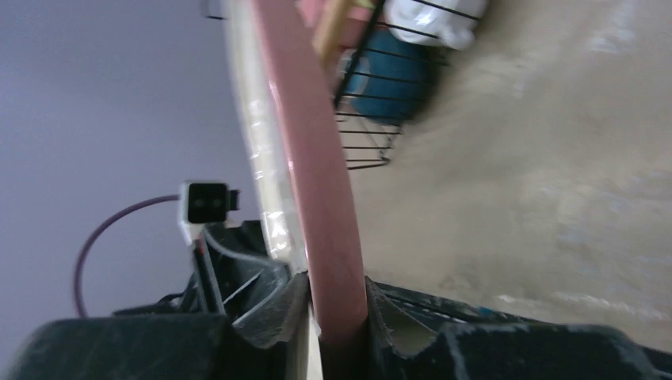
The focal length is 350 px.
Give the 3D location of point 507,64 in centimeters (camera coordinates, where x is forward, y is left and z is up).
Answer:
(35.2, -17.1, 13.4)

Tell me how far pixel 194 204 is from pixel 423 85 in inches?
11.38

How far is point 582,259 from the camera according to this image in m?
0.305

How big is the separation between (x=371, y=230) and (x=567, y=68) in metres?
0.355

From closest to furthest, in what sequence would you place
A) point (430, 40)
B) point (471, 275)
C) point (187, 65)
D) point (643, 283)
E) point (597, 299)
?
1. point (643, 283)
2. point (597, 299)
3. point (430, 40)
4. point (471, 275)
5. point (187, 65)

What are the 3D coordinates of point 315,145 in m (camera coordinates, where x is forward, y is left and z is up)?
(0.082, 0.006, 0.012)

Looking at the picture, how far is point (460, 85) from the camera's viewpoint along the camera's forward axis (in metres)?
0.404

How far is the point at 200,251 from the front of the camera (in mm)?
309

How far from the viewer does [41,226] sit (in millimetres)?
678

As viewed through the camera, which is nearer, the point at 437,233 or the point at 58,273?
the point at 437,233

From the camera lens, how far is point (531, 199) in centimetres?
34.2

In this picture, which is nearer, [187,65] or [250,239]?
[250,239]

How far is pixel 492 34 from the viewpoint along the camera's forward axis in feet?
1.195

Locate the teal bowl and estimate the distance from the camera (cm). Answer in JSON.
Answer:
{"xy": [392, 76], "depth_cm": 39.3}

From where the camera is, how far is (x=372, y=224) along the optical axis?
0.569 metres

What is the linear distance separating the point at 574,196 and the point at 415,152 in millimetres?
207

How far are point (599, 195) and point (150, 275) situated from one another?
0.833 meters

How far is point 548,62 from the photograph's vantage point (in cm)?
31.8
